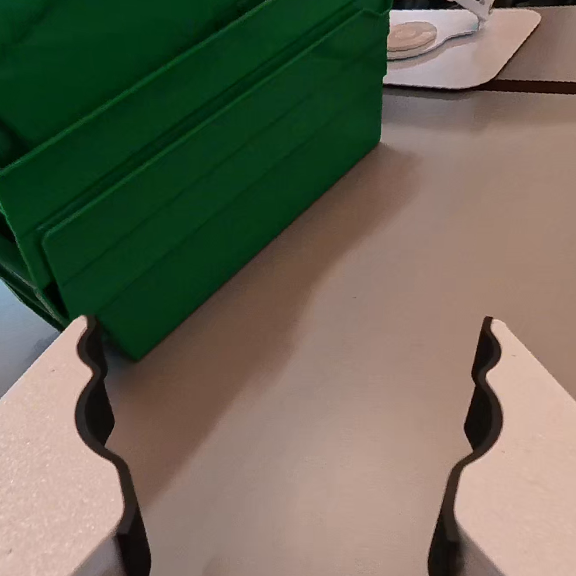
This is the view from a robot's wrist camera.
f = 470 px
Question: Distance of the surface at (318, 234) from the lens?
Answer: 33.6 cm, roughly.

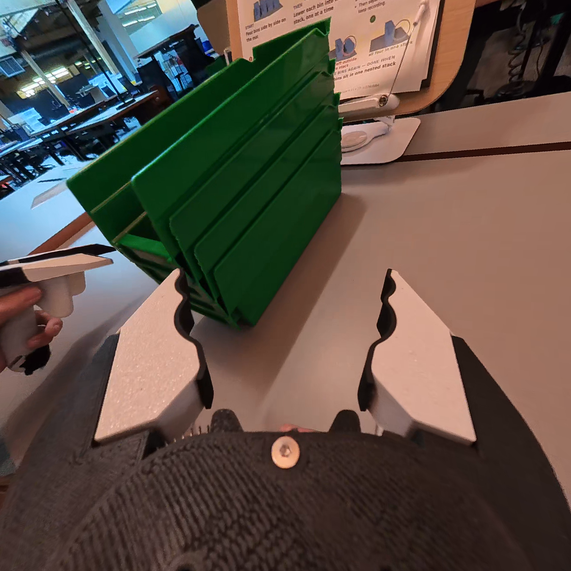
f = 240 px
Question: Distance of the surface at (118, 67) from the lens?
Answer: 494.7 cm, roughly.

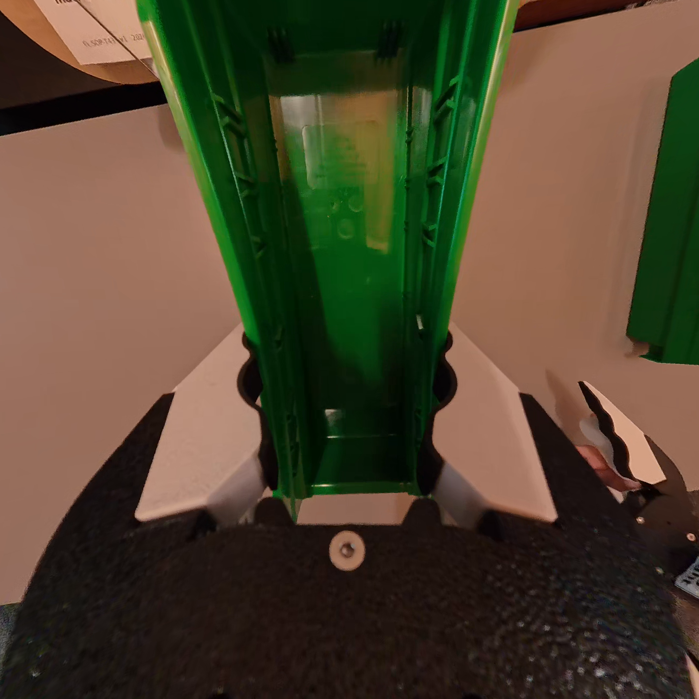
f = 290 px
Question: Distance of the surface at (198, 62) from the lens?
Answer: 9.4 cm, roughly.

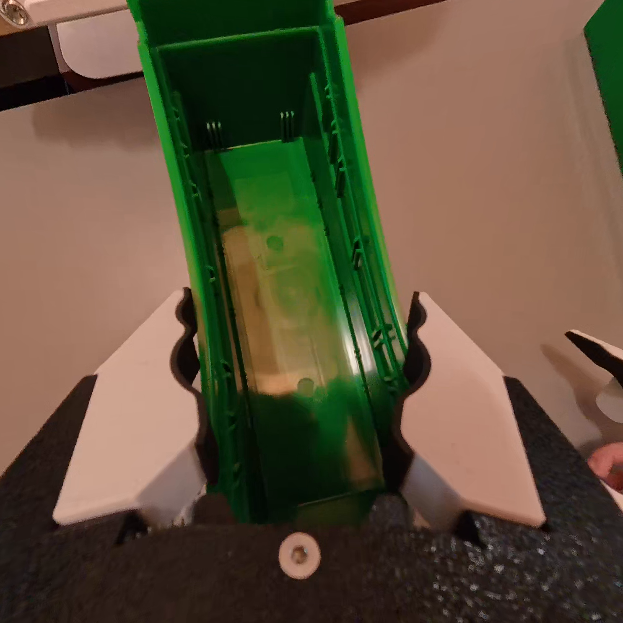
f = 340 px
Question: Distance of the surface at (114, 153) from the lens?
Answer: 29.5 cm, roughly.

